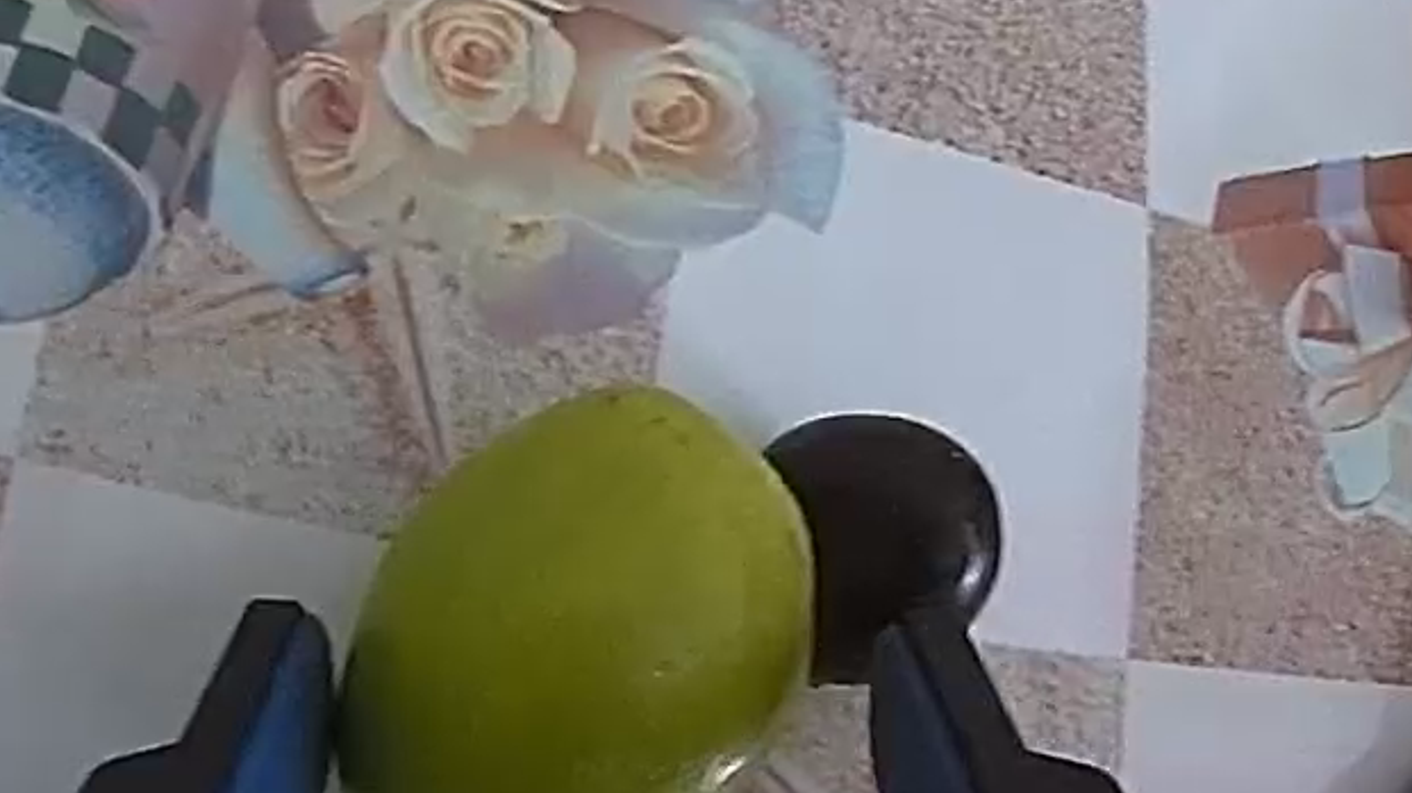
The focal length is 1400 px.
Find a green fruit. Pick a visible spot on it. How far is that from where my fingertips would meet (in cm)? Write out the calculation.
Where the fingertips would meet: at (585, 630), depth ≈ 13.1 cm
Green fruit: at (583, 630), depth ≈ 10.9 cm
Forward = object depth - fingertip depth = 10.9 - 13.1 = -2.2 cm
Right of the fingertips ≈ 0.0 cm
Down from the fingertips ≈ -0.6 cm
Straight-line distance = sqrt(forward^2 + right^2 + down^2) = sqrt((-2.2)^2 + 0.0^2 + (-0.6)^2) = 2.3 cm
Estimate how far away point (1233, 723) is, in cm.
16.2
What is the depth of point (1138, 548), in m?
0.165
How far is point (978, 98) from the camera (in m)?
0.178
